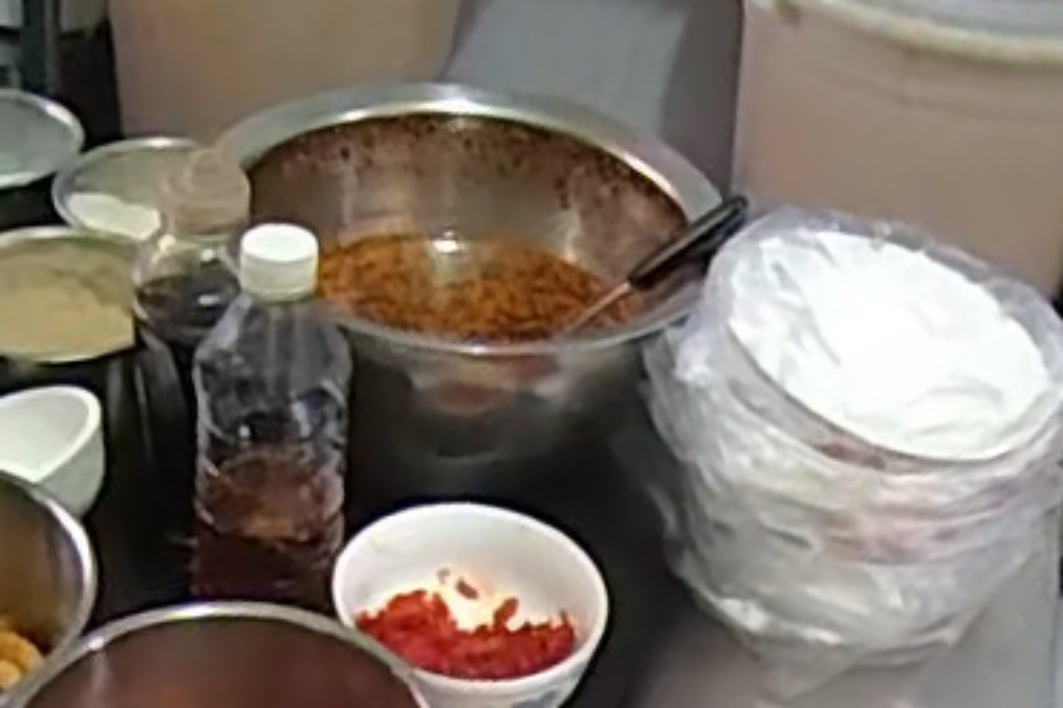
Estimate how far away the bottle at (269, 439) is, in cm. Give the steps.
Edges: (269, 224), (269, 601)
True size ≈ 17.0 cm
Apparent size = 601 - 224 = 377 px
Focal length ≈ 1700 px
Depth = focal length * true size / apparent size = 1700 * 17.0 / 377 = 76.7 cm
